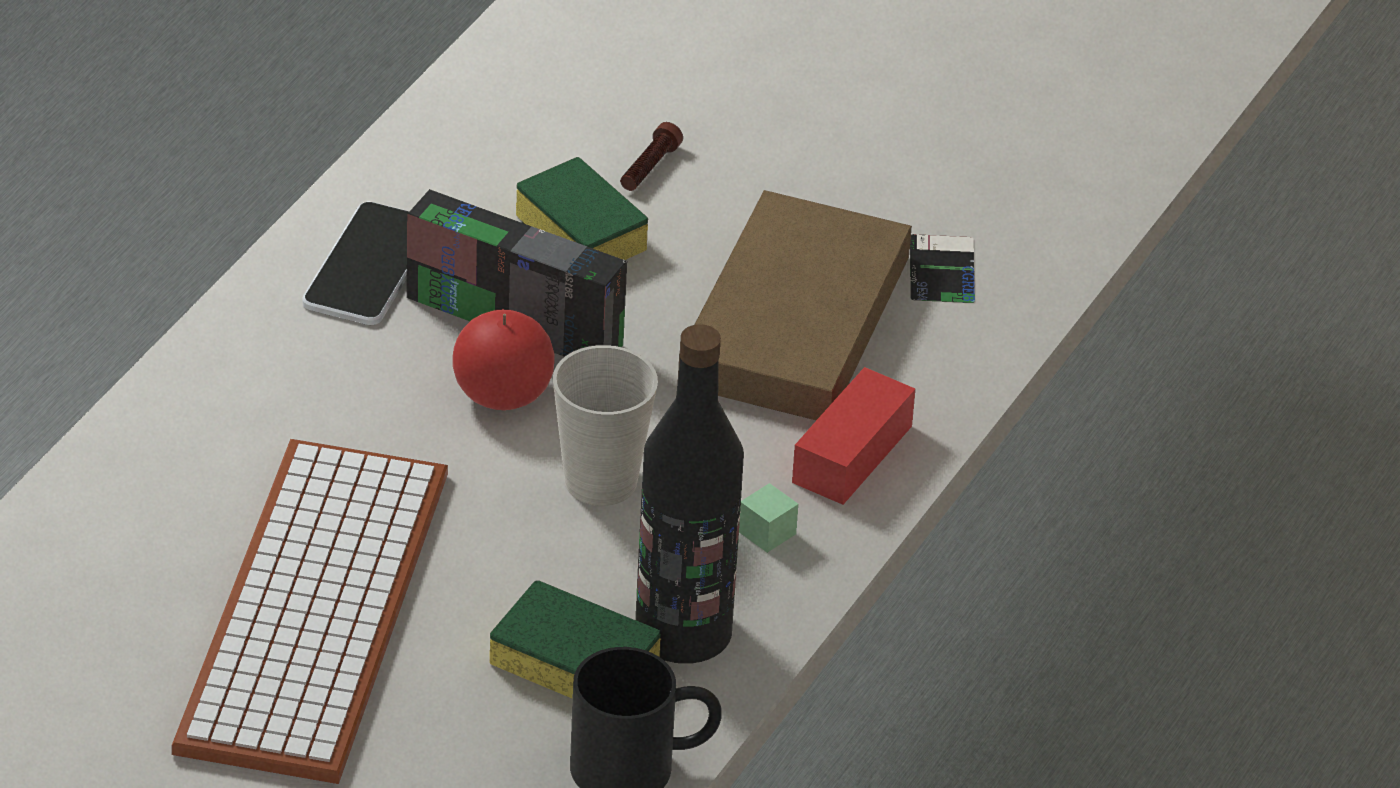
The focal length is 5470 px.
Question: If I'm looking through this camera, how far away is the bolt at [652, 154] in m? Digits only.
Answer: 4.67

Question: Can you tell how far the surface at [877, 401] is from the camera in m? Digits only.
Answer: 4.41

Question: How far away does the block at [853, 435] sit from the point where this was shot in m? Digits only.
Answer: 4.38

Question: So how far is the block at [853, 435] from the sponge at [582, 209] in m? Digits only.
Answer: 0.36

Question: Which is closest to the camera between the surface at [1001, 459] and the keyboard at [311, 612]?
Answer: keyboard at [311, 612]

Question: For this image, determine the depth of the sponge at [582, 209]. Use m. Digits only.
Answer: 4.59

